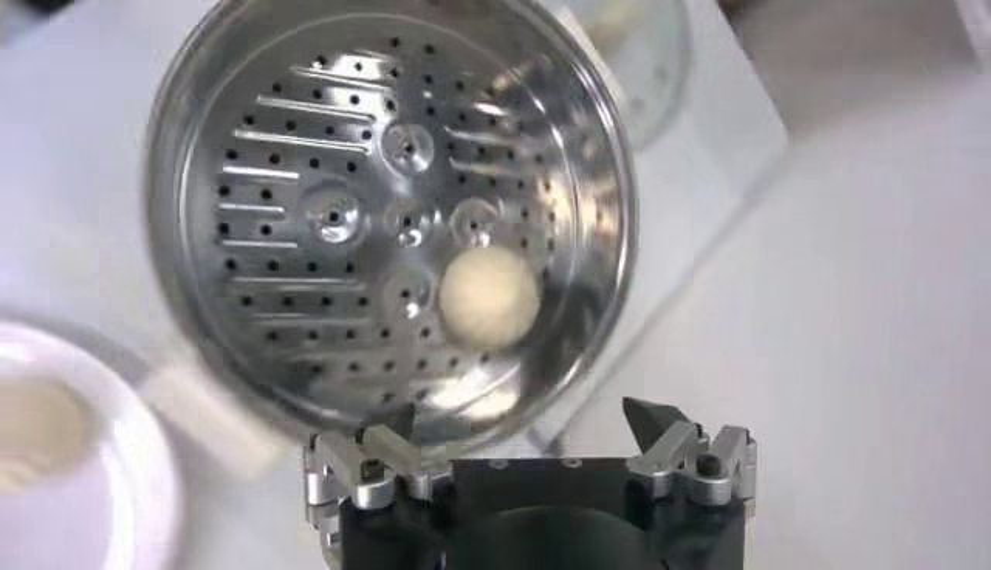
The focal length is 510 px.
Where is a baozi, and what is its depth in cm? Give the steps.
Position in the image: (490, 295)
Opposite edges: (472, 348), (505, 249)
Size in the image = sqrt((505 - 472)**2 + (348 - 249)**2) = 104 px
True size ~ 7.7 cm
Distance from the camera = focal length * true size / size in the image = 510 * 7.7 / 104 = 37.8 cm
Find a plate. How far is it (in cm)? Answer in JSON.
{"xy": [93, 479], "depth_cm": 40.9}
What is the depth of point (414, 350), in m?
0.375
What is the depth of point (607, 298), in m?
0.359
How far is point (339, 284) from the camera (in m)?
0.352
